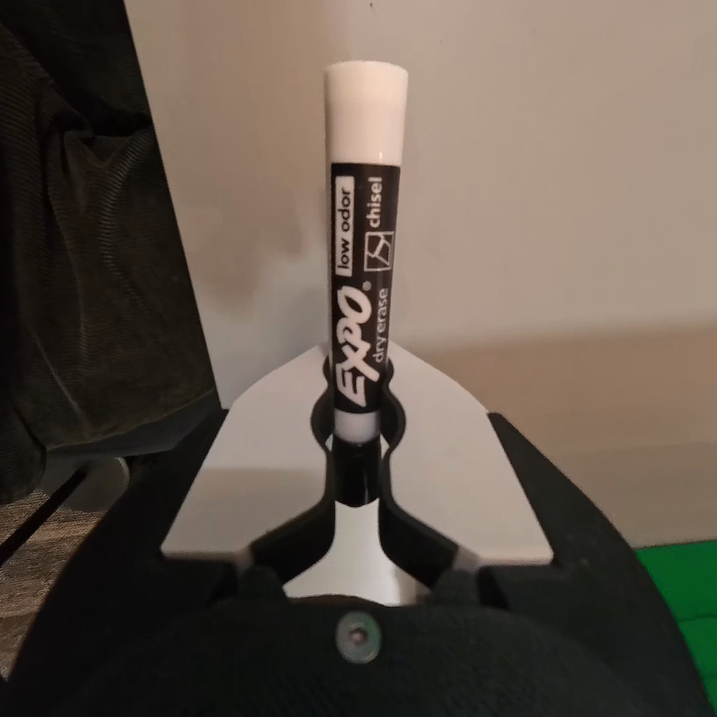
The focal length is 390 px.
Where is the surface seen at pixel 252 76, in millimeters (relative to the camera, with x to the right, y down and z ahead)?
(-40, -106, 150)

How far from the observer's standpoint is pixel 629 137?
166 mm

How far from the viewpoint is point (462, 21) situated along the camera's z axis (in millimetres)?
149

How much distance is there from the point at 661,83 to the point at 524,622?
0.21 metres

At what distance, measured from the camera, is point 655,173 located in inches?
6.72

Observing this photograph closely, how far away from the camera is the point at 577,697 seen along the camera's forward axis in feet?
0.14

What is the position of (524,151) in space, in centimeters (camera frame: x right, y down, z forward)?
(6.9, -8.6, 16.5)

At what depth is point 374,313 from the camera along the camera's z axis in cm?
10.0

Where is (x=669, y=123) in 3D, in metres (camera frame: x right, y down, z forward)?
(0.130, -0.098, 0.165)

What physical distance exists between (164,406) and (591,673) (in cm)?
31.1

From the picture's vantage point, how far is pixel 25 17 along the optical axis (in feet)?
0.65

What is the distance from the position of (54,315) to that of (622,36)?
29.7 cm

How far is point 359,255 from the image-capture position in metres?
0.09

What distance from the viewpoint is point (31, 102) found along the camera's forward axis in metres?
0.20

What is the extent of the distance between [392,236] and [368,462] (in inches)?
2.60

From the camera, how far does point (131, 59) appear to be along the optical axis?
227mm

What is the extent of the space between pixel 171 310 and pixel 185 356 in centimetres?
3.6
